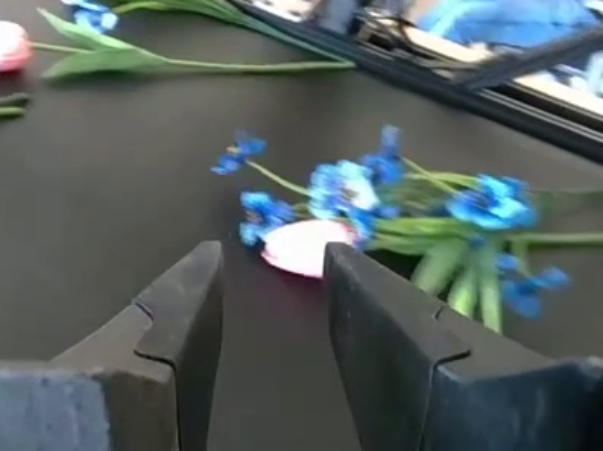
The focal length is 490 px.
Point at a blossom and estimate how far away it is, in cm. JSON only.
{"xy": [266, 210], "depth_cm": 28.9}
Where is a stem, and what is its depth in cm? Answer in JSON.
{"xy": [272, 176], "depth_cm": 33.4}
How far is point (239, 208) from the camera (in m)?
0.30
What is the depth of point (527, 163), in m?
0.44
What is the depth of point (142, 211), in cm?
28.4
